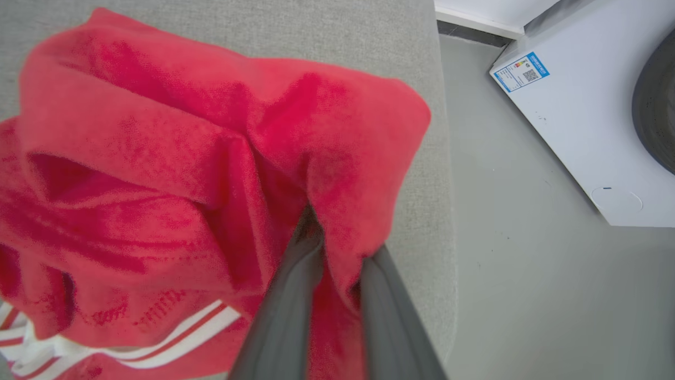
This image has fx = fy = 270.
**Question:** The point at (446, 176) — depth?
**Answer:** About 22.0 cm

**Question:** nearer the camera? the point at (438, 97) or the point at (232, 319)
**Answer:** The point at (232, 319)

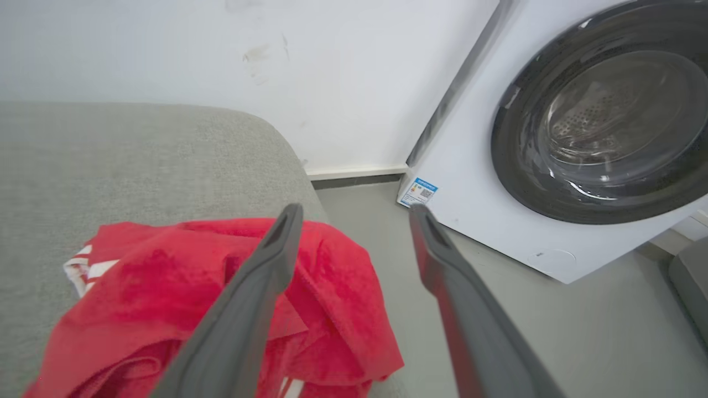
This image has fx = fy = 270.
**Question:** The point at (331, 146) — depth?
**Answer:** About 68.8 cm

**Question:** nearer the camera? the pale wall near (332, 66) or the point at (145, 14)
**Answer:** The point at (145, 14)

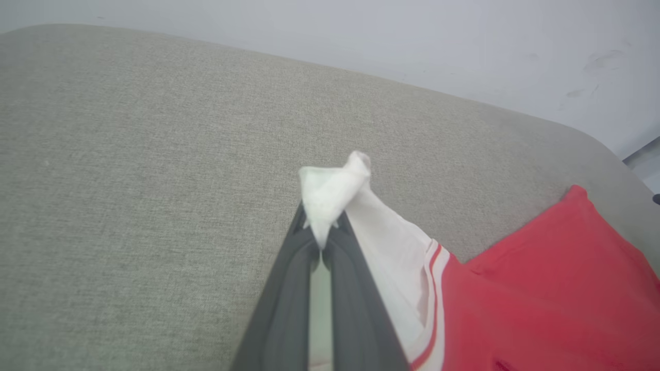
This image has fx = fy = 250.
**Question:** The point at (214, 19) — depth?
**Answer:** About 48.7 cm

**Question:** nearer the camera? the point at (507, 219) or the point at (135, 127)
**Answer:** The point at (135, 127)

